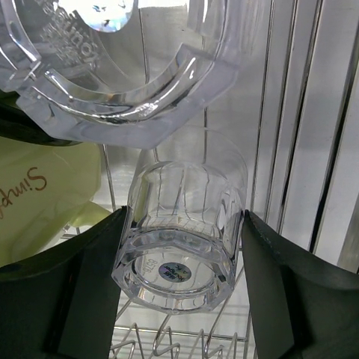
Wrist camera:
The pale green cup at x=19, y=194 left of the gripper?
Yep
